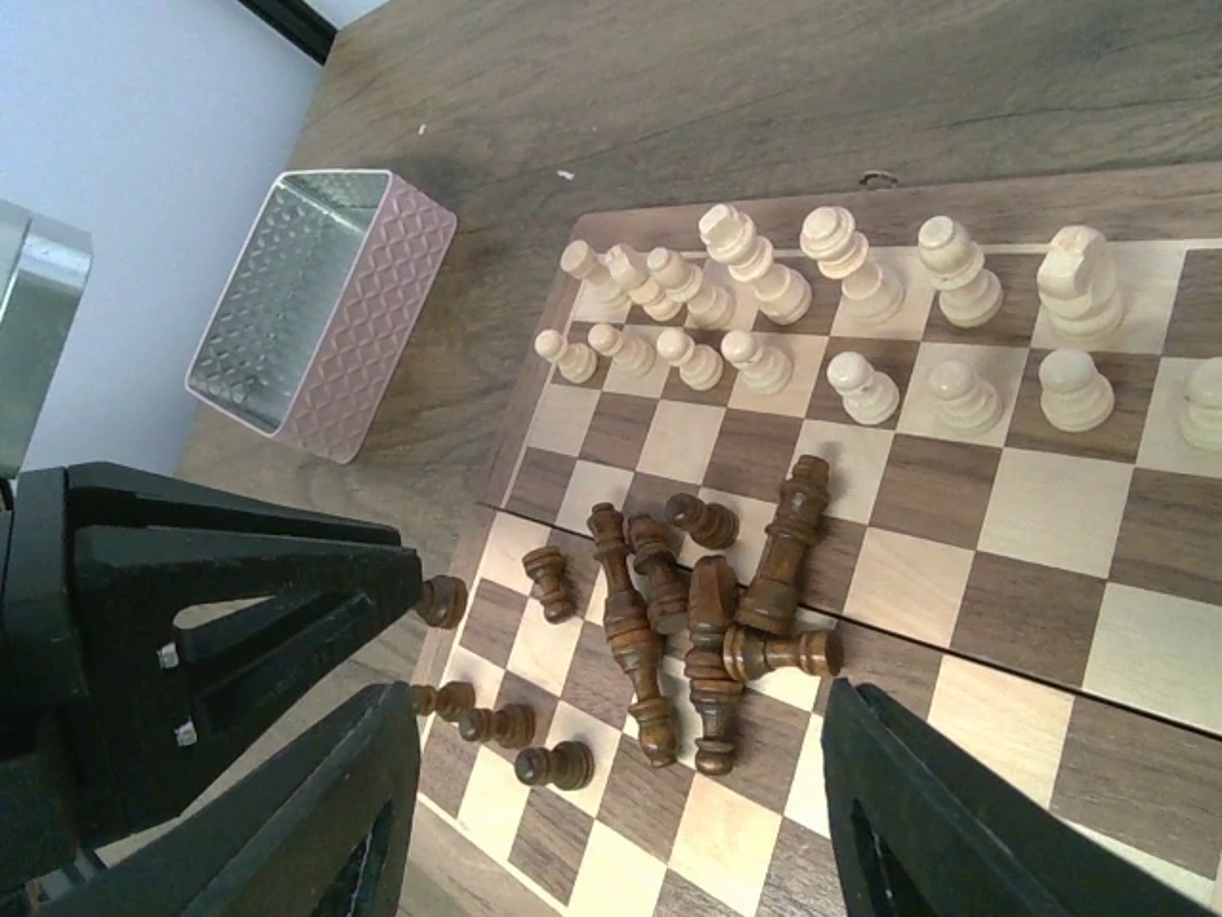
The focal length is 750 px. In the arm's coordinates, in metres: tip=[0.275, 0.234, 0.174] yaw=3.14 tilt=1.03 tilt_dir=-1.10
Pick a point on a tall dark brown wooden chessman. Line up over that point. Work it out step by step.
Tall dark brown wooden chessman: pixel (634, 644)
Going straight down, the gripper lands at: (932, 765)
Error right in the image: about -0.082 m
Error up in the image: about 0.038 m
Image right, in the arm's axes = (cos(yaw), sin(yaw)) = (cos(3.14), sin(3.14)) = (-1.000, 0.002)
Image up, in the arm's axes = (-sin(yaw), cos(yaw)) = (-0.002, -1.000)
Move = error right * image right + error up * image up = -0.082 * (-1.000, 0.002) + 0.038 * (-0.002, -1.000) = (0.082, -0.038) m
New position = tip + move = (0.275, 0.234) + (0.082, -0.038) = (0.357, 0.196) m
Distance to move = sqrt(0.082^2 + (-0.038)^2) = 0.090 m
Lined up before moving (within 0.02 m)? 0.090 >= 0.02, so no
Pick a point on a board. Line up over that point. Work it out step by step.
Board: pixel (1028, 574)
Going straight down, the gripper lands at: (932, 765)
Error right in the image: about 0.032 m
Error up in the image: about 0.045 m
Image right, in the arm's axes = (cos(yaw), sin(yaw)) = (cos(3.14), sin(3.14)) = (-1.000, 0.002)
Image up, in the arm's axes = (-sin(yaw), cos(yaw)) = (-0.002, -1.000)
Move = error right * image right + error up * image up = 0.032 * (-1.000, 0.002) + 0.045 * (-0.002, -1.000) = (-0.032, -0.045) m
New position = tip + move = (0.275, 0.234) + (-0.032, -0.045) = (0.243, 0.189) m
Distance to move = sqrt((-0.032)^2 + (-0.045)^2) = 0.055 m
Lined up before moving (within 0.02 m)? 0.055 >= 0.02, so no
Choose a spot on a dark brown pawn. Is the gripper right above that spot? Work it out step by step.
Dark brown pawn: pixel (566, 765)
Going straight down, the gripper lands at: (932, 765)
Error right in the image: about -0.115 m
Error up in the image: about 0.003 m
Image right, in the arm's axes = (cos(yaw), sin(yaw)) = (cos(3.14), sin(3.14)) = (-1.000, 0.002)
Image up, in the arm's axes = (-sin(yaw), cos(yaw)) = (-0.002, -1.000)
Move = error right * image right + error up * image up = -0.115 * (-1.000, 0.002) + 0.003 * (-0.002, -1.000) = (0.115, -0.003) m
New position = tip + move = (0.275, 0.234) + (0.115, -0.003) = (0.390, 0.231) m
Distance to move = sqrt(0.115^2 + (-0.003)^2) = 0.115 m
Lined up (within 0.02 m)? 0.115 >= 0.02, so no
